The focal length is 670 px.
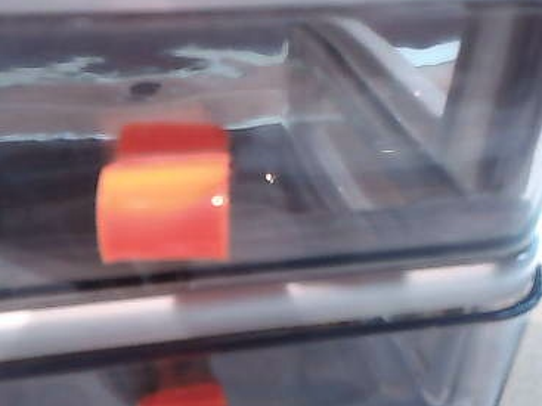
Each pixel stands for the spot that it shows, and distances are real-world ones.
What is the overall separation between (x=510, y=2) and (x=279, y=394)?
74 mm

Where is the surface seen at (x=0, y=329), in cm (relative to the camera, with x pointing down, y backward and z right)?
(1.9, -9.8, -4.0)

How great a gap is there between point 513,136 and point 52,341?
7.9 centimetres

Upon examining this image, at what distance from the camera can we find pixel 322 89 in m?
0.10

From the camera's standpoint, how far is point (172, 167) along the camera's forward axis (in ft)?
0.29

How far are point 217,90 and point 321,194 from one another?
2.3cm

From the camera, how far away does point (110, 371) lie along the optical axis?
0.351 feet

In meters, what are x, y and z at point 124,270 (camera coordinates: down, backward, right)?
(0.010, -0.101, -0.022)

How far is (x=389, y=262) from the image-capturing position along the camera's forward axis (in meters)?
0.11

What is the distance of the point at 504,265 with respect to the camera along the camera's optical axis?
11.5 cm

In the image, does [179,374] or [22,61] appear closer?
[22,61]

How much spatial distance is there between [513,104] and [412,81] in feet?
0.06

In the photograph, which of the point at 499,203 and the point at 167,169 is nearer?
the point at 167,169

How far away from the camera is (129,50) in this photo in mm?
88

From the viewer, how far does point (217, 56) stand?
3.59 inches

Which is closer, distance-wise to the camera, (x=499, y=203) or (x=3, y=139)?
(x=3, y=139)

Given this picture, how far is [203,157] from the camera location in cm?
9.1

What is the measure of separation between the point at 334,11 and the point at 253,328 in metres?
0.05

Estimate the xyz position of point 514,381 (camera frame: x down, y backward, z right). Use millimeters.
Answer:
(44, -167, 60)

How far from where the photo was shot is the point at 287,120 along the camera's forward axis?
98mm

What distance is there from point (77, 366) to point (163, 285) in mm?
20
